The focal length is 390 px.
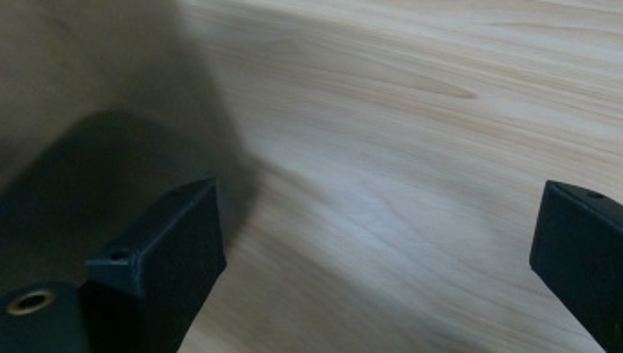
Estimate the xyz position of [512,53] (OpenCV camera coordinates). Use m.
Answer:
(0.092, -0.057, 0.174)

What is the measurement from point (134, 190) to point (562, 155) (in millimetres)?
179

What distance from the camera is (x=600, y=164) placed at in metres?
0.137

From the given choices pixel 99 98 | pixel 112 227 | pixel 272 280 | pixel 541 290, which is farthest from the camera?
pixel 99 98

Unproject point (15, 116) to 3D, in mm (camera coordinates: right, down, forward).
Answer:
(-163, -33, 226)

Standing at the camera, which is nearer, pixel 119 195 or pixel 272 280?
pixel 272 280

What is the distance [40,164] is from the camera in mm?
201

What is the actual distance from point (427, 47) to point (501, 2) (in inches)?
1.88

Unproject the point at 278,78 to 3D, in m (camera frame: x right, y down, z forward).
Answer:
(-0.016, -0.049, 0.198)

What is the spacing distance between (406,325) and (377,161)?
6.5cm

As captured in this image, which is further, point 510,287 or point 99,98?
point 99,98

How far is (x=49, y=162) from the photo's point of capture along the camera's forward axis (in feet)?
0.658

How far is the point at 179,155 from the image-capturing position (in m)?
0.185

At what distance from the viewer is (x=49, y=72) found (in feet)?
0.793

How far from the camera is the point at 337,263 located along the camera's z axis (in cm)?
14.1

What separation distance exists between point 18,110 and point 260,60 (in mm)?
139

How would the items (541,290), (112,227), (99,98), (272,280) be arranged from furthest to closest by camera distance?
1. (99,98)
2. (112,227)
3. (272,280)
4. (541,290)

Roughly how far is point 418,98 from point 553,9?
0.084 m

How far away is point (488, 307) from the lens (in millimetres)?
122

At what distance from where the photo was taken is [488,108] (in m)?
0.161

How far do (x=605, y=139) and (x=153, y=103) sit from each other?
0.206 m

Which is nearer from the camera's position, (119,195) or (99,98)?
(119,195)

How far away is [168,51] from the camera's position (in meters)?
0.229
